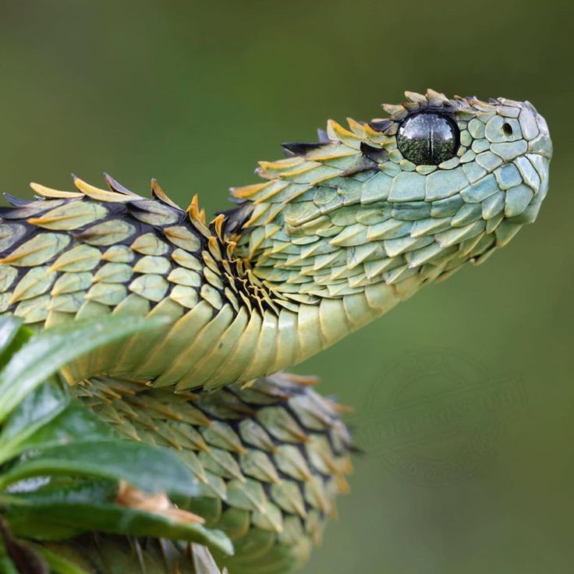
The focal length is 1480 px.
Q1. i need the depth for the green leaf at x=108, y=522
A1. 11.3 centimeters

